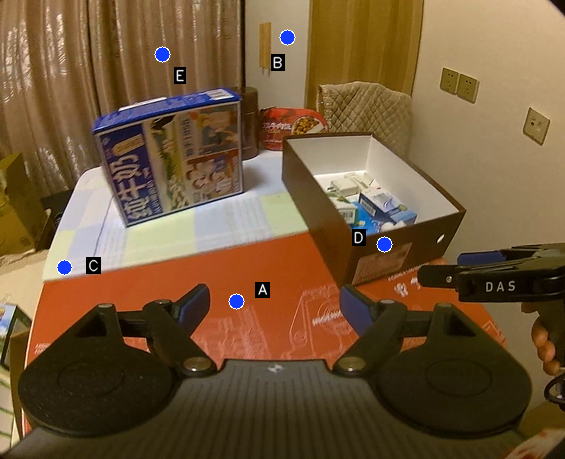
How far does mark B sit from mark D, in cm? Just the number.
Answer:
83.5
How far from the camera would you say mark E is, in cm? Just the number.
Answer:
114.7
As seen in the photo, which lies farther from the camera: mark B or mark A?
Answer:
mark B
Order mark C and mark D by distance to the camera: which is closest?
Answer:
mark D
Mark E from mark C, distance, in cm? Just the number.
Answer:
128.7
